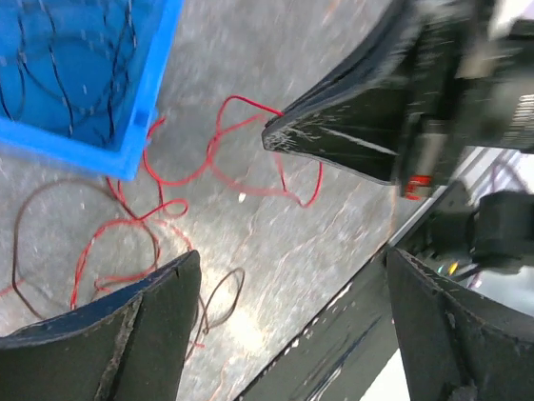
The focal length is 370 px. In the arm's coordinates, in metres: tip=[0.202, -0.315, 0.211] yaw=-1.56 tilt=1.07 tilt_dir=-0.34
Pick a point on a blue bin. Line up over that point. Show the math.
Blue bin: pixel (79, 50)
Spot straight below the gripper: (169, 257)
Error right in the image ≈ -0.076 m
Error up in the image ≈ 0.163 m
Image right, in the arm's axes = (cos(yaw), sin(yaw)) = (cos(-1.56), sin(-1.56)) = (0.011, -1.000)
Image up, in the arm's axes = (-sin(yaw), cos(yaw)) = (1.000, 0.011)
Move = error right * image right + error up * image up = -0.076 * (0.011, -1.000) + 0.163 * (1.000, 0.011) = (0.162, 0.078) m
Goal = tip + move = (0.202, -0.315) + (0.162, 0.078) = (0.364, -0.237) m
Distance to move = sqrt(0.162^2 + 0.078^2) = 0.180 m
Lined up before the move (within 0.02 m)? 0.180 >= 0.02, so no
